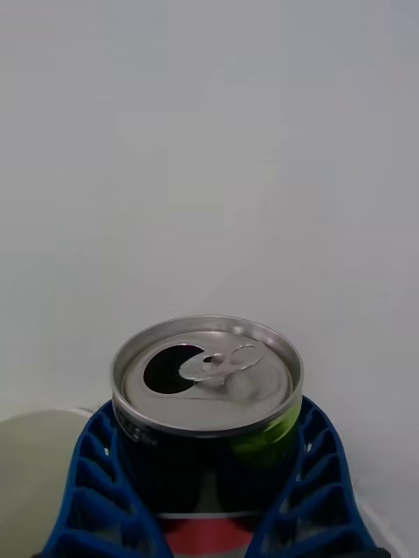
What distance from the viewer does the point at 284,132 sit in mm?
224

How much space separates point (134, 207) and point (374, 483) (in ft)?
1.023

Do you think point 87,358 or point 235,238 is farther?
point 87,358

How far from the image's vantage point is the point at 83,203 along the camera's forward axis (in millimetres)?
264

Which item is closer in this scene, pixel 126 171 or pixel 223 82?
pixel 223 82

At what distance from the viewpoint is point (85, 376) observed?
32.4cm

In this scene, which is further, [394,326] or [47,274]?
[47,274]

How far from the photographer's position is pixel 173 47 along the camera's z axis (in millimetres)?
222

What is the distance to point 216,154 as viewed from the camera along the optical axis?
0.236 m

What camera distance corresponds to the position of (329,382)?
0.269 metres

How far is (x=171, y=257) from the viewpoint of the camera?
0.264 m

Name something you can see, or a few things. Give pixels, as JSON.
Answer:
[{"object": "small black aluminium can", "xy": [209, 394]}]

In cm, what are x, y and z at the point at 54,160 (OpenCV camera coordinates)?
(-11.4, -9.1, 25.7)

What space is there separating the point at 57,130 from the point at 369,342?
0.279 meters

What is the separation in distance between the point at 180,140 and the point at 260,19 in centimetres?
8.7

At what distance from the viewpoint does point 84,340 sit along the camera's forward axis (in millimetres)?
307

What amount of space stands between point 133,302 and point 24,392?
0.579 feet

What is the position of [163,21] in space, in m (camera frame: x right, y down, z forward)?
(-0.027, -0.168, 0.218)
